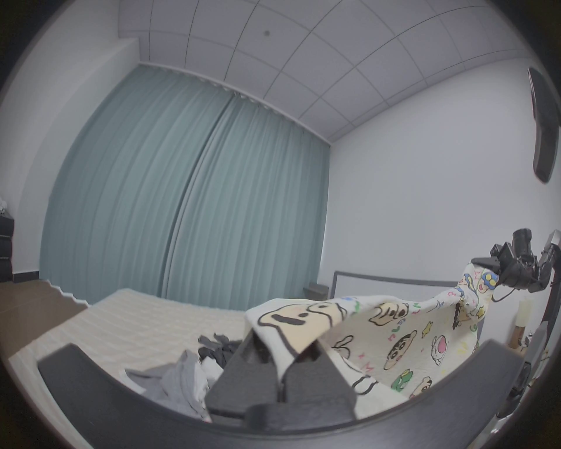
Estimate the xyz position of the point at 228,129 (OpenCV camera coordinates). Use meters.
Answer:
(-0.597, -1.113, 1.552)

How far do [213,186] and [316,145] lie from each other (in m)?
1.765

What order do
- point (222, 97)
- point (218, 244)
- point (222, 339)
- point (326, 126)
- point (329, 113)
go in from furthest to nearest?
point (326, 126) → point (329, 113) → point (222, 97) → point (218, 244) → point (222, 339)

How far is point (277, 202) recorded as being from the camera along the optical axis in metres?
1.743

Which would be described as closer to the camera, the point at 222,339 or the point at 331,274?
the point at 222,339

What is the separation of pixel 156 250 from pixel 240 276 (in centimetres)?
81.3

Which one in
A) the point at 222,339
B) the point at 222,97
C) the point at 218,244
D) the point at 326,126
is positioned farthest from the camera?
the point at 326,126

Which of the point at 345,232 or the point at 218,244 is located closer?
the point at 218,244

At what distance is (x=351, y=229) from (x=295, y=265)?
79.5cm

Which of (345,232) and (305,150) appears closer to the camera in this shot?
(345,232)

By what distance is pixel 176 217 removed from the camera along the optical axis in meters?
1.204

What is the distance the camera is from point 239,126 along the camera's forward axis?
1.623m

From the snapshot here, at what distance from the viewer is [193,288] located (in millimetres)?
1197

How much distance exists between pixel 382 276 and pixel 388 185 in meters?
0.920

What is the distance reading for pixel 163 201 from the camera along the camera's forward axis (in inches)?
45.42

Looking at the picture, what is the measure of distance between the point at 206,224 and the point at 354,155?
2.057 meters

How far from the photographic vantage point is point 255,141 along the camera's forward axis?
1.700m

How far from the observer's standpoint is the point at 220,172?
1447mm

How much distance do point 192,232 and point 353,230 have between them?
1.690 metres

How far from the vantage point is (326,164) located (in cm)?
230.0

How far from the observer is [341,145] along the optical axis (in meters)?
2.183

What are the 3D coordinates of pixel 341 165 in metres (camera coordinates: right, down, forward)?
(0.926, -0.873, 2.080)

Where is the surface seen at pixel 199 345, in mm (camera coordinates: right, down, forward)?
(-375, 567, 540)
